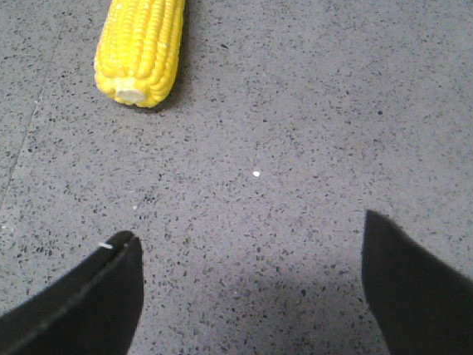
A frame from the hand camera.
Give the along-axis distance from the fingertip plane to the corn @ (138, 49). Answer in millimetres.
about 156 mm
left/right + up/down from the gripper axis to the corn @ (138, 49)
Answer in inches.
2.8 in to the left; 1.5 in up
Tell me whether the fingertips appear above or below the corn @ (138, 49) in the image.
below
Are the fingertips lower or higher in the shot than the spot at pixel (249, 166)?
lower
